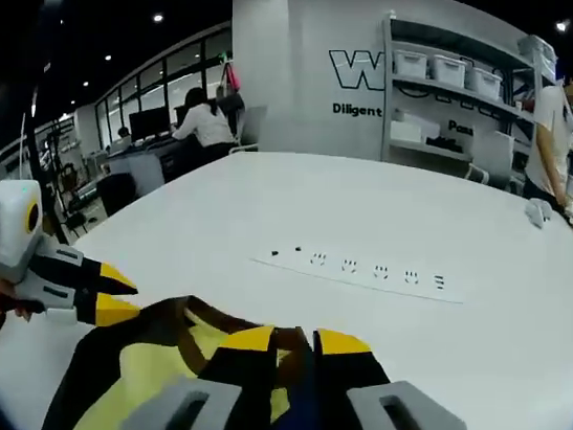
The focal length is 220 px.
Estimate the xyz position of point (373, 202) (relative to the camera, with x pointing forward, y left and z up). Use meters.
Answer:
(0.437, -0.181, 0.028)

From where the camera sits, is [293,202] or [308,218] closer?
[308,218]

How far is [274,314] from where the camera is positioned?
0.211m

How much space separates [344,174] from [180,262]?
48.3cm

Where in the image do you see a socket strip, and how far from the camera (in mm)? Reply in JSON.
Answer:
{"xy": [362, 272], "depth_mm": 260}

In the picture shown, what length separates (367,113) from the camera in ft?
6.774

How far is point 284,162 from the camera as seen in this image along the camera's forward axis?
0.731 meters

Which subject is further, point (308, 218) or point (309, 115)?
point (309, 115)

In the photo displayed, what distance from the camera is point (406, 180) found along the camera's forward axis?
0.562m

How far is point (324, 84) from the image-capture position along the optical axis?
2.075 metres

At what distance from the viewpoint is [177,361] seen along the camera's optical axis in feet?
0.480

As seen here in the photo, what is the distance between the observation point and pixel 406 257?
0.907ft

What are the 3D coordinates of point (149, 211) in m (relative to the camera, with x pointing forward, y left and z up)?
(0.452, 0.325, 0.012)

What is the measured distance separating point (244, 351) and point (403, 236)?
32.2cm

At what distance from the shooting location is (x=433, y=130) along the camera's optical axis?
158.7 cm

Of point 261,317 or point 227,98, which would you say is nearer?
point 261,317

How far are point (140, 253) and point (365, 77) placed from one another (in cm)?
243.0

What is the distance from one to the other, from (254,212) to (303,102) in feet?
7.365
